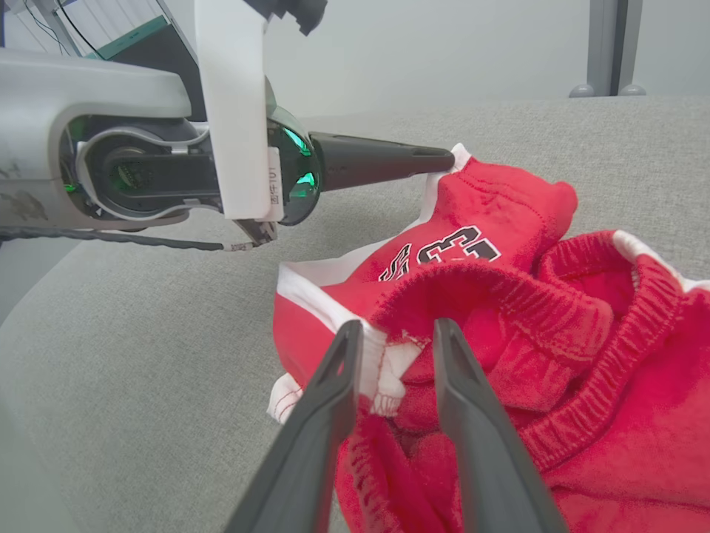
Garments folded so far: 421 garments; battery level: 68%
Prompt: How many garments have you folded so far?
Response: I have folded 421 garments so far.

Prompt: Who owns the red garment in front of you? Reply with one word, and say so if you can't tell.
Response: Unknown

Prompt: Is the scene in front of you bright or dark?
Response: Bright

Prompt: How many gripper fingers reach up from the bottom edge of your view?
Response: Two fingers

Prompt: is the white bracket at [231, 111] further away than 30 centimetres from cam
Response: No.

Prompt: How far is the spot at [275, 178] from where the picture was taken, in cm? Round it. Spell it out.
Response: Seventeen centimetres.

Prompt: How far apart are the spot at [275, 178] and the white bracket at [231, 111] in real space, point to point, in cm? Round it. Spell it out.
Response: Three centimetres.

